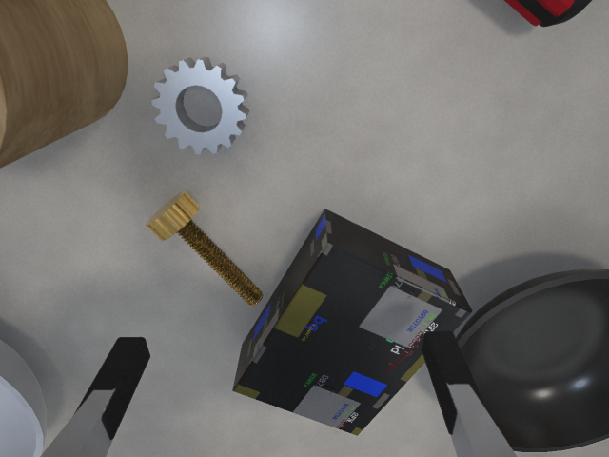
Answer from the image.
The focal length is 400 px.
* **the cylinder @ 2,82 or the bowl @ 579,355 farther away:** the bowl
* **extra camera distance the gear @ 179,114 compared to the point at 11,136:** 48 millimetres
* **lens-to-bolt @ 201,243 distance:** 153 millimetres
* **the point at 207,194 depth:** 158 millimetres
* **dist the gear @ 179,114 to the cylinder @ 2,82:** 60 millimetres
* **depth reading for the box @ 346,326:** 151 millimetres
